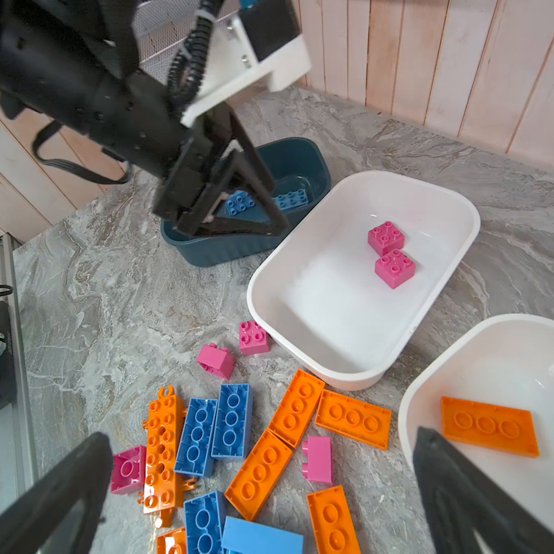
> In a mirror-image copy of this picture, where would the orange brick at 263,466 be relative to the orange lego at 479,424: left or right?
right
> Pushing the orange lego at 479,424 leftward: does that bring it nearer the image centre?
yes
